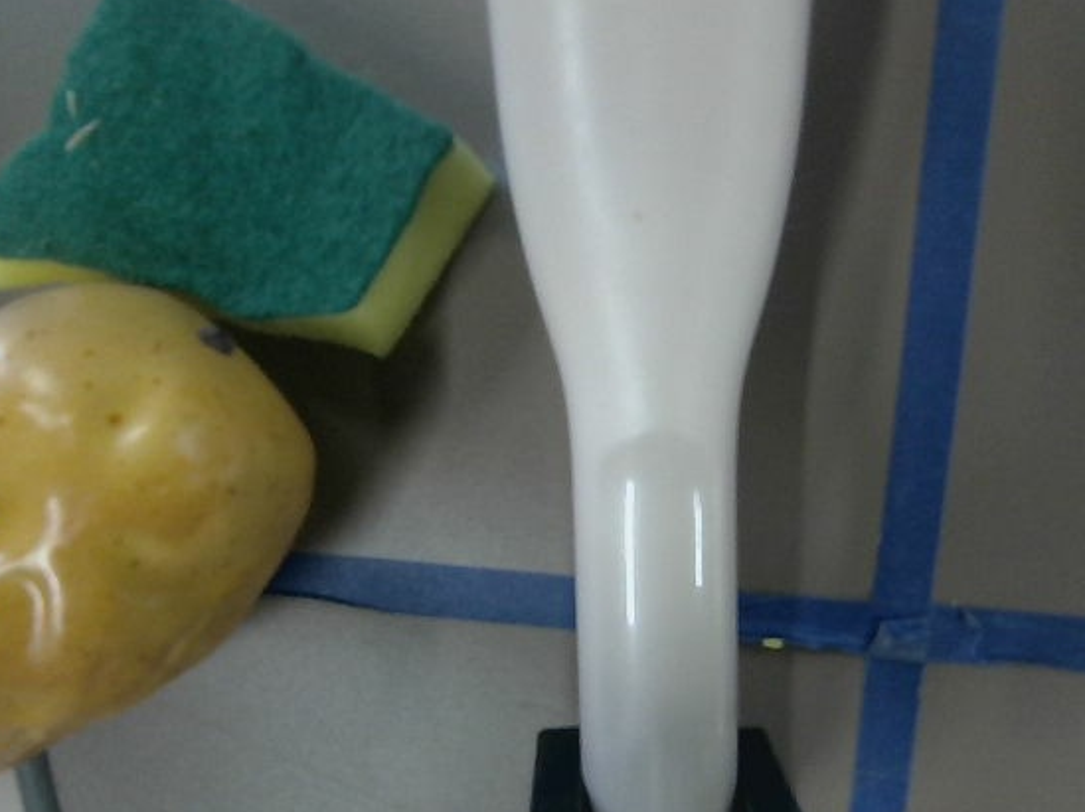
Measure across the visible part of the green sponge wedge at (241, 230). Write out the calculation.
True size ≈ 6.1 cm
Endpoints: (49, 113), (404, 329)
Size in pixels = √((404 − 49)² + (329 − 113)²) = 416 px
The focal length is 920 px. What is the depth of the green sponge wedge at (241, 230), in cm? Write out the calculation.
Distance = focal length × true size ÷ size in pixels = 920 × 6.1 ÷ 416 = 13.5 cm
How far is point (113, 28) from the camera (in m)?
0.137
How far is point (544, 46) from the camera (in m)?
0.110
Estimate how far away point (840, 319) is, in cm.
15.4
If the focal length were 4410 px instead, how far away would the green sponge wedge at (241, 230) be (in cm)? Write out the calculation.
Distance = focal length × true size ÷ size in pixels = 4410 × 6.1 ÷ 416 = 64.7 cm
